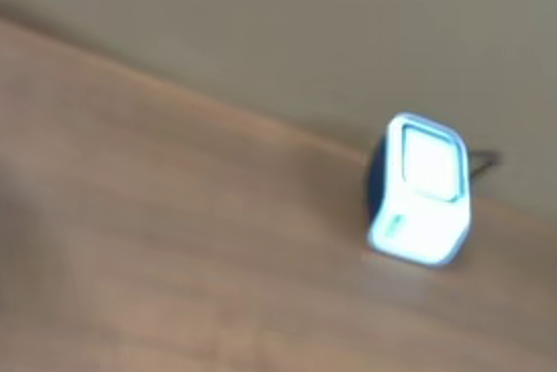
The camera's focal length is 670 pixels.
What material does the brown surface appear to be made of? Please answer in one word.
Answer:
Wood
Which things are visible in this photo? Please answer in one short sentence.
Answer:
A glossy white device with a dark back and a cable rests on a brown surface beside a plain wall.
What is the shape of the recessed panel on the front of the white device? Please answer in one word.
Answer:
Rectangular
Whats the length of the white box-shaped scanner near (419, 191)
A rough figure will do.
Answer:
6 inches
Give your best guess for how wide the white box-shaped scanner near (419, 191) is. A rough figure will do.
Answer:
4 inches
